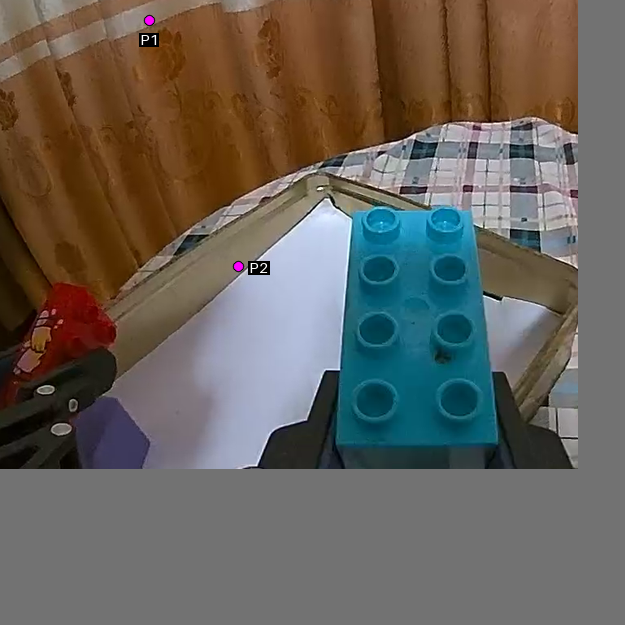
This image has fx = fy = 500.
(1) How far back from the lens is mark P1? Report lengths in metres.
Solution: 0.650 m.
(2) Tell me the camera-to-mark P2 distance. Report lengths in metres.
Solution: 0.323 m.
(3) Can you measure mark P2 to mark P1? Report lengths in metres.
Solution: 0.490 m.
